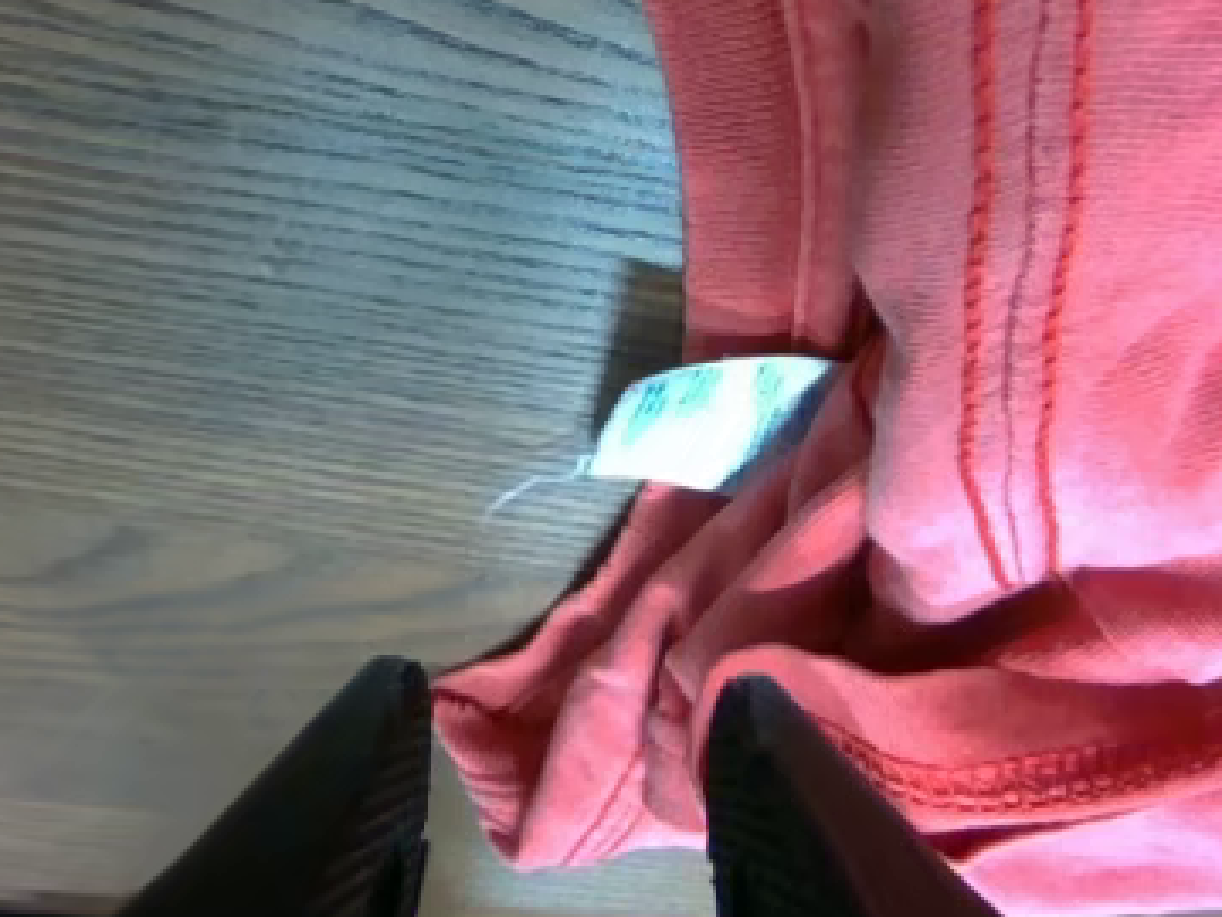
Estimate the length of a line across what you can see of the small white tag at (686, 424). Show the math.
True span: about 2.8 cm
Edges: (605, 424), (806, 424)
Apparent span = 806 - 605 = 201 px
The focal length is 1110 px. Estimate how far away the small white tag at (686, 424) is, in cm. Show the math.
Distance from the camera = focal length * true span / apparent span = 1110 * 2.8 / 201 = 15.5 cm
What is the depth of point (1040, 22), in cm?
9.3
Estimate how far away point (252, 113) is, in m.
0.129
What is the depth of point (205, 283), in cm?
14.8
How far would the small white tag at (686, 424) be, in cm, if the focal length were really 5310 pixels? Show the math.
Distance from the camera = focal length * true span / apparent span = 5310 * 2.8 / 201 = 74.0 cm
